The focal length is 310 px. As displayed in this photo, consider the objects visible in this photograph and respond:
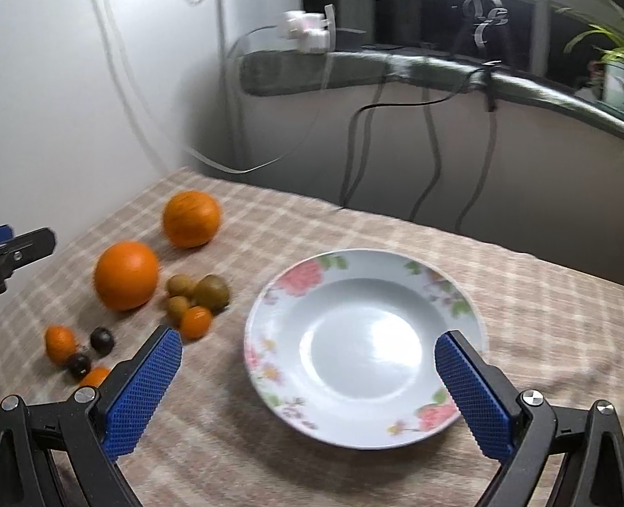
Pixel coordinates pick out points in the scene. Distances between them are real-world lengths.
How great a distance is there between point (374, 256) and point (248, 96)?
443mm

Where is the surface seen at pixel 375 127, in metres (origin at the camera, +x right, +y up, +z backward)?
(0.102, 0.200, -0.455)

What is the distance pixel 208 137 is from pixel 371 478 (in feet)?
1.992

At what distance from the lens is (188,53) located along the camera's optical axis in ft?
1.425

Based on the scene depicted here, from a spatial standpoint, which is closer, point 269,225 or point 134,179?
point 269,225

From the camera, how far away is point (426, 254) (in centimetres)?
32.6

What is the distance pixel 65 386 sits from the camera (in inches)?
7.29

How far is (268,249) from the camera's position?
33.8cm

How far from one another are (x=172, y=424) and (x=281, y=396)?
0.087m

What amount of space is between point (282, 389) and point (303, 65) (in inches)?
18.96

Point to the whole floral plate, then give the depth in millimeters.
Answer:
[289,298], 250 millimeters

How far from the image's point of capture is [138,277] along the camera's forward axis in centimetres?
24.8

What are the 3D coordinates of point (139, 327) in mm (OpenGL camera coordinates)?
(-159, -70, -247)

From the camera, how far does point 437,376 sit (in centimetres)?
19.6

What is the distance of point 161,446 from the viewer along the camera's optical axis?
0.163 meters

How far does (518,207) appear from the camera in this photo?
0.403 meters

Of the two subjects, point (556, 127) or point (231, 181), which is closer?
point (556, 127)

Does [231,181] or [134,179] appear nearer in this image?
[134,179]
